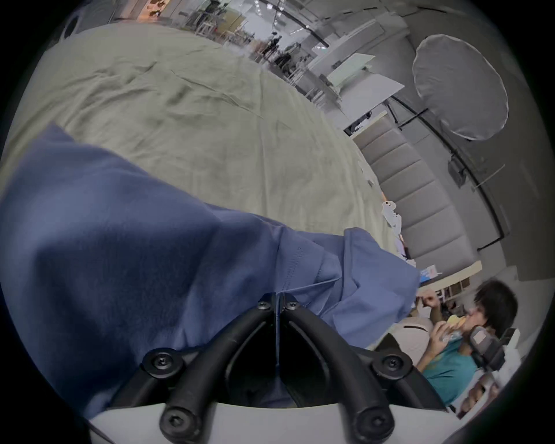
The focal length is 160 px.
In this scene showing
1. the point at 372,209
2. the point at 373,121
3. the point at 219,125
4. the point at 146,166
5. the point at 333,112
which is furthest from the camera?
the point at 333,112

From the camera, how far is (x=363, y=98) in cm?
214.0

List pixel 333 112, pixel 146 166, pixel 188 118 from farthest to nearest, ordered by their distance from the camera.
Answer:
pixel 333 112 > pixel 188 118 > pixel 146 166

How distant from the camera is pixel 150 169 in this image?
0.287 ft

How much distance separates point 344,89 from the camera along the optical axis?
2.693m

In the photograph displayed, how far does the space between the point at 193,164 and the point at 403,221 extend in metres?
0.943

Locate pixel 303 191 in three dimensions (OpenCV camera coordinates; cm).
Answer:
(3.2, -3.8, 19.9)

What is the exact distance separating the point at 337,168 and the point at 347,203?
11.9 cm

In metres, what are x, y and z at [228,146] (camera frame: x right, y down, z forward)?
(-0.048, -0.074, 0.145)

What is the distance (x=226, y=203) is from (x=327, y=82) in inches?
156.16

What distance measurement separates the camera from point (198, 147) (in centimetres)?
11.9

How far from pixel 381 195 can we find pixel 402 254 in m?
0.333

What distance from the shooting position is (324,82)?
8.120ft

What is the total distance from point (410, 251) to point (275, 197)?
2.766ft

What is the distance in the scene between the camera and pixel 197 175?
0.111 m

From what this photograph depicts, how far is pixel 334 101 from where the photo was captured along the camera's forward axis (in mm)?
2652

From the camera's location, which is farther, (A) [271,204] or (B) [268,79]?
(B) [268,79]

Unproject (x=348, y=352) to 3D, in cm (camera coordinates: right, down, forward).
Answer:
(2.8, 5.2, 4.8)

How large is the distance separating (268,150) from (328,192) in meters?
0.120

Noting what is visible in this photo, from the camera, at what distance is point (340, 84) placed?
2.593 meters

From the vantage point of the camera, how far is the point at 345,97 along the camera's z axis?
8.519 ft

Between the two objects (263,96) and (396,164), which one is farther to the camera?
(396,164)
